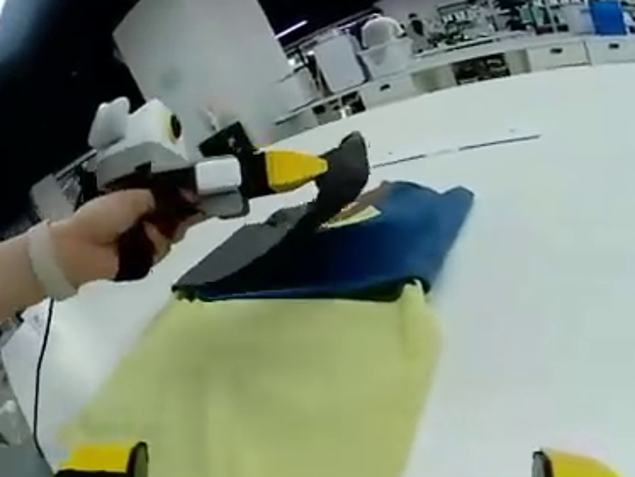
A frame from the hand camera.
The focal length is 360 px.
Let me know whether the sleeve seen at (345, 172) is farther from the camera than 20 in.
no
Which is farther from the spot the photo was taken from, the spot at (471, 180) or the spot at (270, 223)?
the spot at (270, 223)
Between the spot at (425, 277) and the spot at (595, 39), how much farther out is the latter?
46.6 in
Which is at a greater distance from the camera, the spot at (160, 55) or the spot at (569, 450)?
the spot at (160, 55)
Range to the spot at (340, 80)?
95.2 in
